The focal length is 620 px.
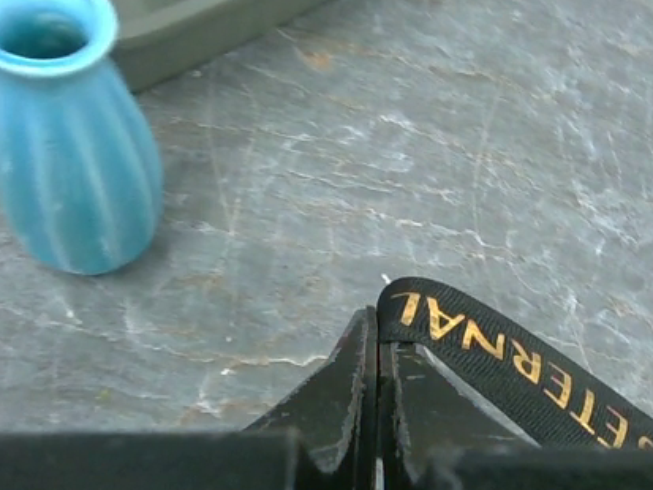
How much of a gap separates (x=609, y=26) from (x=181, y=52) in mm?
298

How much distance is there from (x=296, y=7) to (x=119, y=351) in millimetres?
205

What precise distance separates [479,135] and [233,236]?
154mm

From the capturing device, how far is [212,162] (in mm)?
309

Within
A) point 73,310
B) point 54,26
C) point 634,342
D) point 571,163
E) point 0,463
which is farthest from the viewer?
point 571,163

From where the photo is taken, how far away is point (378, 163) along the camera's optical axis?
327 millimetres

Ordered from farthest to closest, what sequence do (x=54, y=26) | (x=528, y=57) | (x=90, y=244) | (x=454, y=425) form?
1. (x=528, y=57)
2. (x=90, y=244)
3. (x=54, y=26)
4. (x=454, y=425)

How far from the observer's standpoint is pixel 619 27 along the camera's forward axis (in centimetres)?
41.9

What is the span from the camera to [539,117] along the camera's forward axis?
36.5 centimetres

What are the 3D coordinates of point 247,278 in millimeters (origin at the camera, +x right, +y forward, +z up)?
(-35, 286, -15)

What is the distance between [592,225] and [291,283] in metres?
0.175

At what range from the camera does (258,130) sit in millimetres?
322

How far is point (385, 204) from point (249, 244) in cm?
7.3

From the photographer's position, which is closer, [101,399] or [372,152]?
[101,399]

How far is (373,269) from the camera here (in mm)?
299

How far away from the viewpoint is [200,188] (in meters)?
0.301

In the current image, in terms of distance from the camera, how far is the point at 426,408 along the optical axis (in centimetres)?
8.8

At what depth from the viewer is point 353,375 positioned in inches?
4.02

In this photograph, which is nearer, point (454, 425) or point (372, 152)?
point (454, 425)

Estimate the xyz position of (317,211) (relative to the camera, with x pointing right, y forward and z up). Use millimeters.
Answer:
(-4, 308, 17)

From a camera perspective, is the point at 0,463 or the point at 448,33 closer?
the point at 0,463

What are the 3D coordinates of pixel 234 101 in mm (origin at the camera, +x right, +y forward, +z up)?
(-47, 328, 74)

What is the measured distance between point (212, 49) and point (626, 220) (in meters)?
0.248
